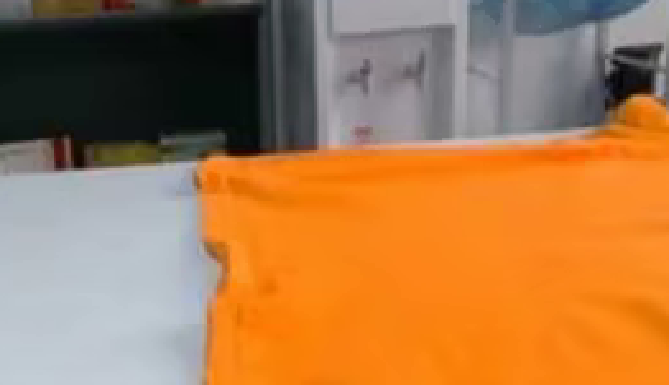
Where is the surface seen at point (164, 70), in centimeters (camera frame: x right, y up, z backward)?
(-37.8, 27.0, -184.3)

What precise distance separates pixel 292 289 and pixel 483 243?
0.118m

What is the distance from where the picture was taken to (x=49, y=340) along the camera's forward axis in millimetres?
371

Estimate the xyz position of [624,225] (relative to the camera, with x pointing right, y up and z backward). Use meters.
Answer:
(0.157, -0.020, -0.505)

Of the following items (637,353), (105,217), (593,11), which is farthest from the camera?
(593,11)

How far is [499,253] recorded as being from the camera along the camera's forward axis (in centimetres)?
46.5

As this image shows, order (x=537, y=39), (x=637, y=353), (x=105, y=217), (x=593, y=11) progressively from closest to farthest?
(x=637, y=353) → (x=105, y=217) → (x=593, y=11) → (x=537, y=39)

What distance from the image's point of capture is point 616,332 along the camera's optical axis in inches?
14.83

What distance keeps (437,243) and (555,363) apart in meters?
0.141

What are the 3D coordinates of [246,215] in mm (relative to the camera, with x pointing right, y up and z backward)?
(-57, -15, -531)

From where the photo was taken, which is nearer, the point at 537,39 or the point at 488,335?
the point at 488,335

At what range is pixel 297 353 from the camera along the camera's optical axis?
1.180 feet

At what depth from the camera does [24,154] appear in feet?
5.731

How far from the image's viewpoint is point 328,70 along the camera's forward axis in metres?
1.590

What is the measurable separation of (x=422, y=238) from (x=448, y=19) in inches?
46.64

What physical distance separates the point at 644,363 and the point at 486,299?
79mm

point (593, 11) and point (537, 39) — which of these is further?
point (537, 39)

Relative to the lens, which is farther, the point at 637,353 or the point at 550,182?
the point at 550,182

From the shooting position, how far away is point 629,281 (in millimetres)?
431

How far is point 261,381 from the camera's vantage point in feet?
1.099

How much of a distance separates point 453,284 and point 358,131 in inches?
49.07

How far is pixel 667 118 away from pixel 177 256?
0.418m

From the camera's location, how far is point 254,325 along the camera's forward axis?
0.382 meters
